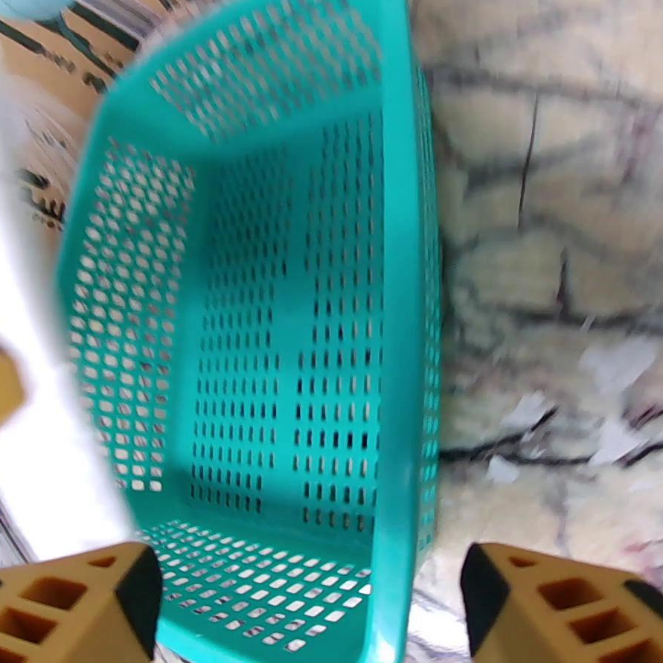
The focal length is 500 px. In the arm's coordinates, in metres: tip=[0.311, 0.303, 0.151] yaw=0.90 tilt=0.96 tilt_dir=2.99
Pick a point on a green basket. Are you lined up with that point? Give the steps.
Green basket: at (248, 270)
Going straight down, the gripper lands at: (431, 503)
Gap right in the picture ≈ -0.165 m
Gap up in the picture ≈ 0.134 m
Picture right, in the arm's axes = (cos(yaw), sin(yaw)) = (cos(0.90), sin(0.90)) = (0.622, 0.783)
Picture up, in the arm's axes = (-sin(yaw), cos(yaw)) = (-0.783, 0.622)
Move = gap right * picture right + gap up * picture up = -0.165 * (0.622, 0.783) + 0.134 * (-0.783, 0.622) = (-0.208, -0.046) m
Goal = tip + move = (0.311, 0.303) + (-0.208, -0.046) = (0.103, 0.257) m
Length of the move = sqrt((-0.208)^2 + (-0.046)^2) = 0.213 m
Lined up (within 0.02 m)? 0.213 >= 0.02, so no
